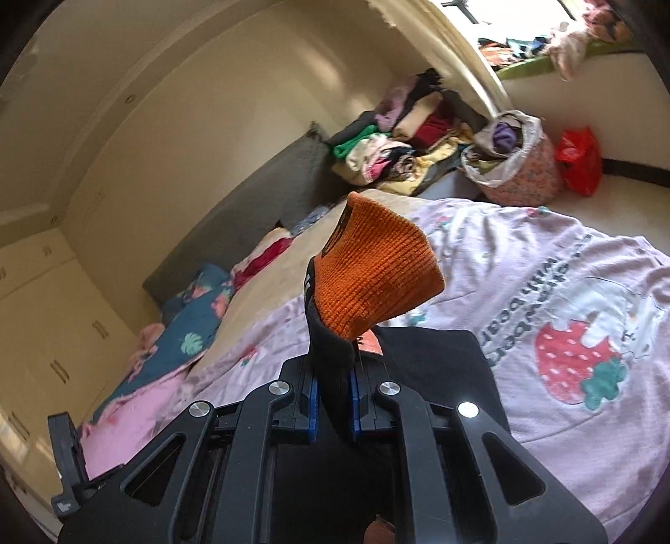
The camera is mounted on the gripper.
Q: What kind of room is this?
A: It looks like a bedroom, with a large bed and built-in cupboards.
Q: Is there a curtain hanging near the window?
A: Yes, a pale curtain hangs beside the window.
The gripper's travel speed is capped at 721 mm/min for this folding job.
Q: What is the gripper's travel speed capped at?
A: 721 mm/min
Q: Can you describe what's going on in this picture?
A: A black gripper holds up a dark piece of fabric with a ribbed orange end in a bedroom. Behind it is a bed with a printed sheet and a grey headboard, and a big heap of clothes is piled near the corner. There are pale cupboards on the left and a window with more fabric on its sill at the upper right.
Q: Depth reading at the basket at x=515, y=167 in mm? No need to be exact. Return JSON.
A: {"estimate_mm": 909}
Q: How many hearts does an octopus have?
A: An octopus has three hearts.
